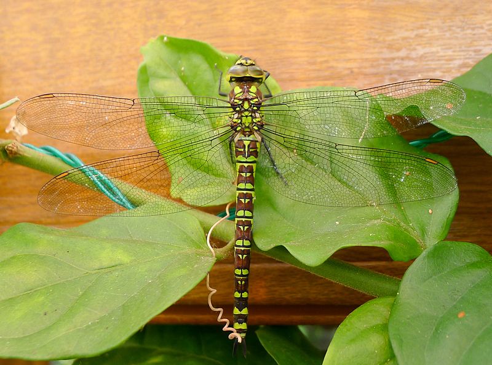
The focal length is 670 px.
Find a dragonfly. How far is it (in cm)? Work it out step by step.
Position in the image: (244, 152)
Edges: (29, 127), (462, 103)
Span in the image = sqrt((462 - 29)^2 + (127 - 103)^2) = 434 px
Physical span ≈ 10.1 cm
Depth = focal length * physical span / span in the image = 670 * 10.1 / 434 = 15.6 cm
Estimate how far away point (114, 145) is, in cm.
16.0
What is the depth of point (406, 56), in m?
0.164
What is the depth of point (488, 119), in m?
0.140
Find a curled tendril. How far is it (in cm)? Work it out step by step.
Position in the image: (214, 290)
Edges: (227, 204), (229, 338)
Span in the image = sqrt((229 - 227)^2 + (338 - 204)^2) = 134 px
Physical span ≈ 3.0 cm
Depth = focal length * physical span / span in the image = 670 * 3.0 / 134 = 15.0 cm
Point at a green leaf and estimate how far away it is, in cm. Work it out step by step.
Position in the image: (273, 207)
Edges: (138, 74), (414, 256)
Span in the image = sqrt((414 - 138)^2 + (256 - 74)^2) = 331 px
Physical span ≈ 6.9 cm
Depth = focal length * physical span / span in the image = 670 * 6.9 / 331 = 14.0 cm
